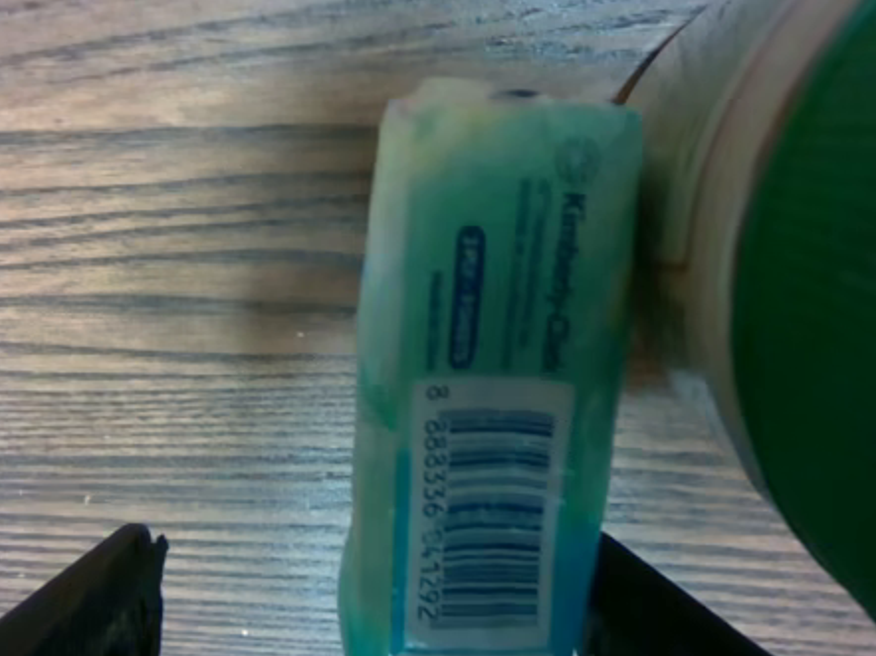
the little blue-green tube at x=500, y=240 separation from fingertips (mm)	57
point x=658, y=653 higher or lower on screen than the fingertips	lower
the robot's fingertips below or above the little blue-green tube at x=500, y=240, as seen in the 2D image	below
